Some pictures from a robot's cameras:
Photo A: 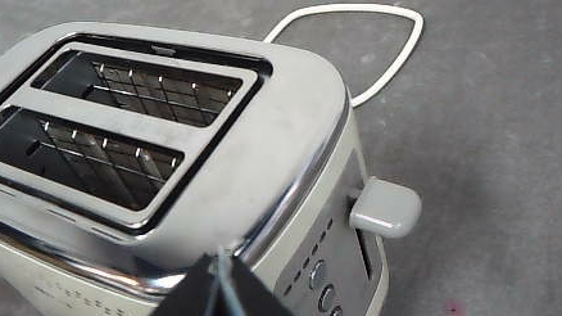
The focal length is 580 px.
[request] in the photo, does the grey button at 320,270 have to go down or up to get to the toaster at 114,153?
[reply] up
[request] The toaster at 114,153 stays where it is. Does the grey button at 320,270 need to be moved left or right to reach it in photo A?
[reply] left
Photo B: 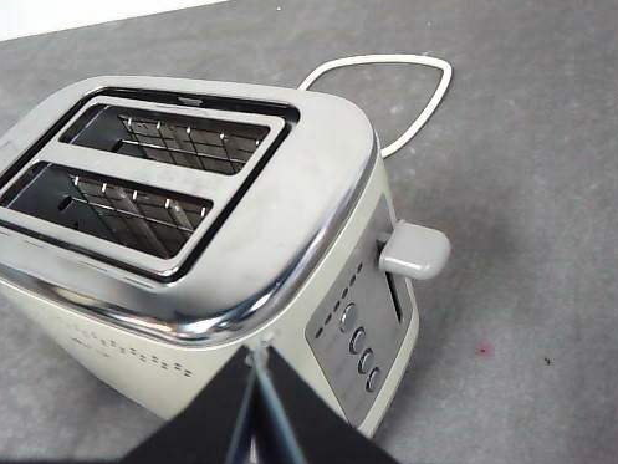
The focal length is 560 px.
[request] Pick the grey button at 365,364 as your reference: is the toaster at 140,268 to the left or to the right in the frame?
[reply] left
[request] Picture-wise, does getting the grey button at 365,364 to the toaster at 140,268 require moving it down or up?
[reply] up
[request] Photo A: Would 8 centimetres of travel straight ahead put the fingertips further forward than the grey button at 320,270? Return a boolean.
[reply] false
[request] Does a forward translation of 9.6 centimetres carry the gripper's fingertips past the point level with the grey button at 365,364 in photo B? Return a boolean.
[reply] false
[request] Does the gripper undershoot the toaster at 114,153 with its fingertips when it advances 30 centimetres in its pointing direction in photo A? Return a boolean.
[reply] false
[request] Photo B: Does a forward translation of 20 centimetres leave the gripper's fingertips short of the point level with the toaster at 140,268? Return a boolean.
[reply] false
